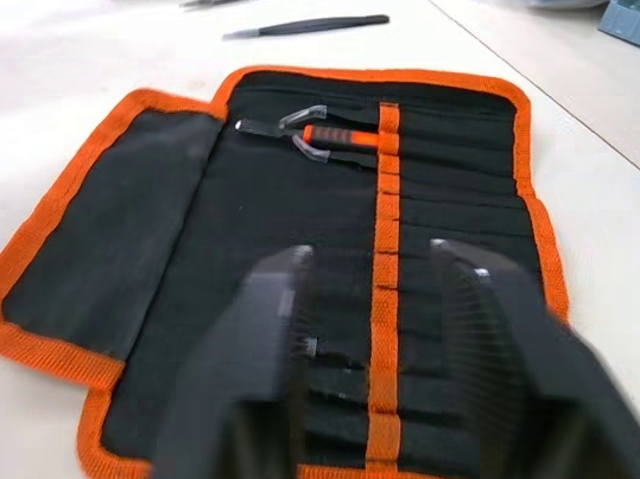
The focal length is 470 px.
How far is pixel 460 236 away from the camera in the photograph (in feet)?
0.652

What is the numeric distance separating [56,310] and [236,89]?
146mm

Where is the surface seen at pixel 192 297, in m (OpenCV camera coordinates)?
(-0.047, 0.021, 0.177)

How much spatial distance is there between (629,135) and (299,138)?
192mm

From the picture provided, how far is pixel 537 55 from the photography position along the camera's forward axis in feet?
1.024

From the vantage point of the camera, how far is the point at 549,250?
19.7cm

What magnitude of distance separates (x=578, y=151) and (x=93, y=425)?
0.261 metres

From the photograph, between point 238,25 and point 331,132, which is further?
point 238,25

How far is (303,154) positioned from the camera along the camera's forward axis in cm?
22.9

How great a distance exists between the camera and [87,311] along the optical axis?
0.169m

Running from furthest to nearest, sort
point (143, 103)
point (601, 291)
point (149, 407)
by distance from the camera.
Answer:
point (143, 103), point (601, 291), point (149, 407)

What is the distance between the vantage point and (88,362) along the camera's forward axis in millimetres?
159

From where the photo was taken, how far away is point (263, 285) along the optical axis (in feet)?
0.260

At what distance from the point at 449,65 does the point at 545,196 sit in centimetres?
11.5

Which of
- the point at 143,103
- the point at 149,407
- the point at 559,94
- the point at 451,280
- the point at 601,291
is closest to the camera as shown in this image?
the point at 451,280

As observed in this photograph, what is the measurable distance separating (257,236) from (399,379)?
0.263 ft

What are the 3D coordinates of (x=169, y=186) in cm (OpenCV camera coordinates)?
(-6.6, -2.3, 20.7)

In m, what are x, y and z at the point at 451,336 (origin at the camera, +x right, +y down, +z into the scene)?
(0.025, 0.018, 0.088)

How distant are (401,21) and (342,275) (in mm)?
224

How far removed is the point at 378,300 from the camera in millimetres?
180

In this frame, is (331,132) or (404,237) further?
(331,132)

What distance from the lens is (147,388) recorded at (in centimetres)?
15.7
